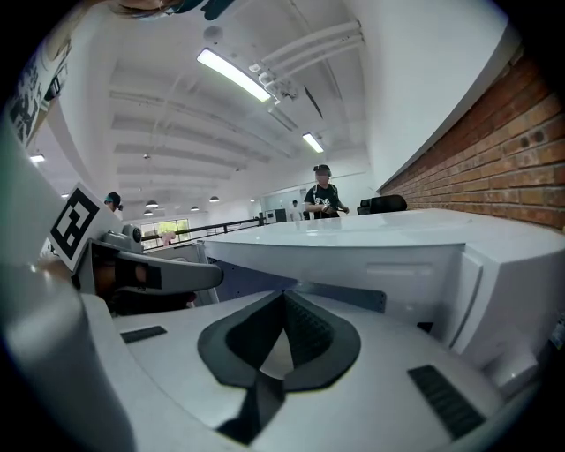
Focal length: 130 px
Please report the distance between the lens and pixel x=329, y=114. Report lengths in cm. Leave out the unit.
236.5
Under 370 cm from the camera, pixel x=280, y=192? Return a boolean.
false
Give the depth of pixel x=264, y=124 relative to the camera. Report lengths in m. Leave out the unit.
2.918
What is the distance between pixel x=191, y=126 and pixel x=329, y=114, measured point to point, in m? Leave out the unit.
3.245
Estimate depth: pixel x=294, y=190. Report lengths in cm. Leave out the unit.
471.5
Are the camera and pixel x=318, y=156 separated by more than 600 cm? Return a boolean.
false
